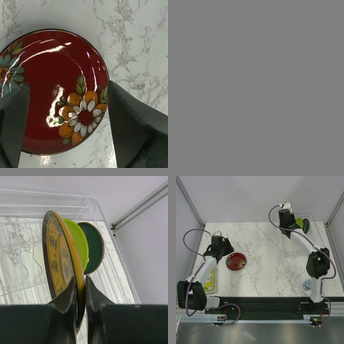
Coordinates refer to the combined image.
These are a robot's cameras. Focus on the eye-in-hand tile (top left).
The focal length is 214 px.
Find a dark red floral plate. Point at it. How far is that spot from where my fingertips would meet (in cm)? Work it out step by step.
Where the fingertips would meet: at (67, 88), depth ≈ 14.9 cm
Dark red floral plate: at (47, 88), depth ≈ 27.6 cm
Forward = object depth − fingertip depth = 27.6 − 14.9 = 12.7 cm
Right of the fingertips ≈ -2.7 cm
Down from the fingertips ≈ 1.6 cm
Distance = √(forward² + right² + down²) = √(12.7² + (-2.7)² + 1.6²) = 13.1 cm
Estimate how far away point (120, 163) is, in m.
0.110
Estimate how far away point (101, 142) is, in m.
0.315
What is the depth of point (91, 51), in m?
0.278
